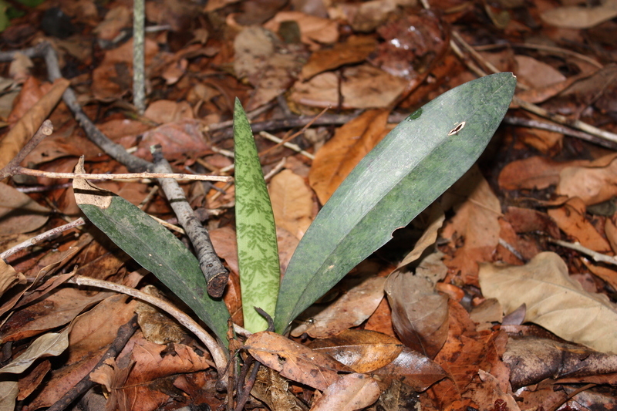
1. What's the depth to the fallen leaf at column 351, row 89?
Close to 492 mm.
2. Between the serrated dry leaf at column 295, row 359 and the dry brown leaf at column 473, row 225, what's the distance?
They're about 186 mm apart.
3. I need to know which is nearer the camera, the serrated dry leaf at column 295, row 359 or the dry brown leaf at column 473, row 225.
The serrated dry leaf.
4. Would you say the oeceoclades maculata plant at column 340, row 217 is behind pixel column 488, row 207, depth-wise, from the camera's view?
no
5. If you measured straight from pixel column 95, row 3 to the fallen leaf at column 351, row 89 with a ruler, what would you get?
It comes to 344 mm.
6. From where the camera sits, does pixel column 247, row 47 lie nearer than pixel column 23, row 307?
no
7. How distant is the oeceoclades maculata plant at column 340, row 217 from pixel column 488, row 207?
Just about 172 mm.
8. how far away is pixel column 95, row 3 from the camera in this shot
It's about 629 mm away.
